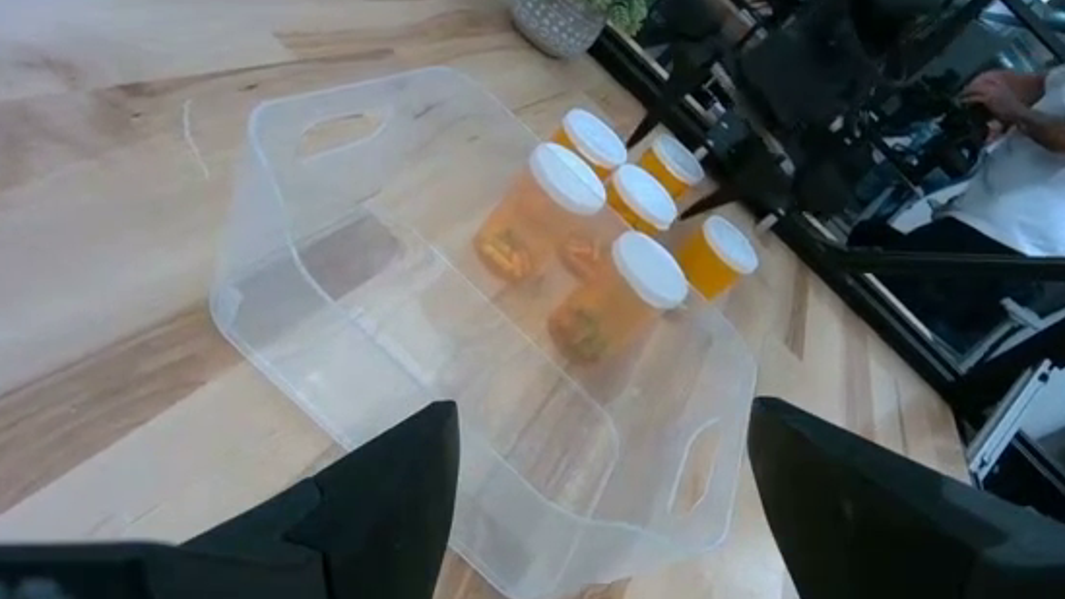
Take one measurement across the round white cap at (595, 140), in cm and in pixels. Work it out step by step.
Actual span ≈ 4.3 cm
Endpoints: (567, 112), (618, 163)
Apparent span = √((618 − 567)² + (163 − 112)²) = 72 px
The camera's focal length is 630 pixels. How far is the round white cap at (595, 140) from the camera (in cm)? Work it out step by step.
Distance from the camera = focal length × actual span / apparent span = 630 × 4.3 / 72 = 37.6 cm
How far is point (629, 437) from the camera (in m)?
0.328
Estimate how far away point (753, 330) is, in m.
0.509
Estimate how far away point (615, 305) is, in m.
0.317
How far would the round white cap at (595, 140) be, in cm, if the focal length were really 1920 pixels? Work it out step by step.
Distance from the camera = focal length × actual span / apparent span = 1920 × 4.3 / 72 = 114.7 cm
